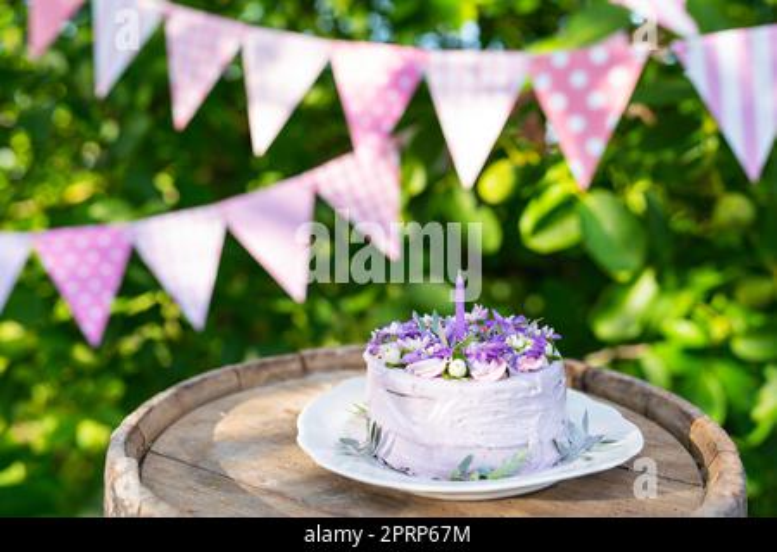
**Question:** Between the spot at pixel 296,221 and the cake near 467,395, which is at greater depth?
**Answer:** spot at pixel 296,221

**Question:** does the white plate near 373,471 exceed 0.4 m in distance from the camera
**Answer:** Yes

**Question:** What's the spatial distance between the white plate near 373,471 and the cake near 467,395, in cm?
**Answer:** 9.8

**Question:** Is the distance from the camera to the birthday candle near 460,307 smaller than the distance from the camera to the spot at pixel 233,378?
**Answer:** Yes

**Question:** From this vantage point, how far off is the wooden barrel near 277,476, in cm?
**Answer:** 109.6

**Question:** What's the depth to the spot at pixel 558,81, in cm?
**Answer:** 132.8

